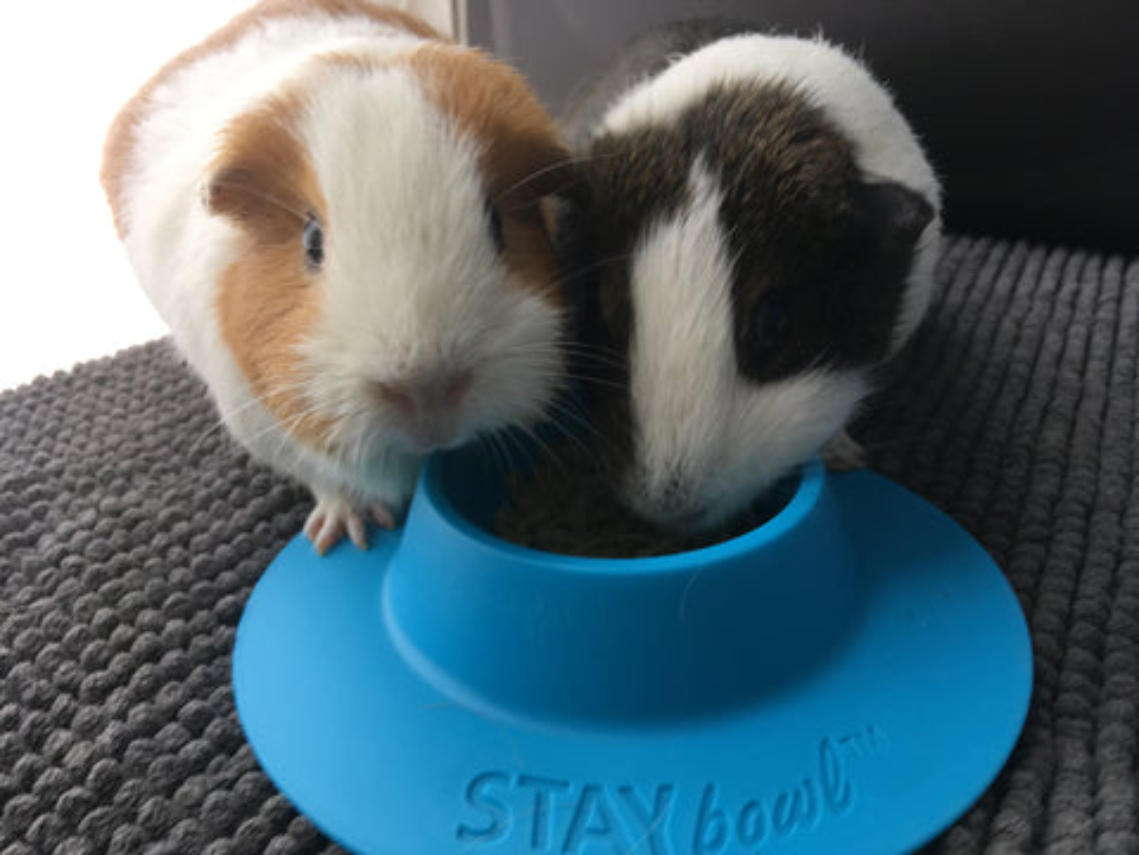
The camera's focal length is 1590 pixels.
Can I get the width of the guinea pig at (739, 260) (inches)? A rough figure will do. 4in or so.
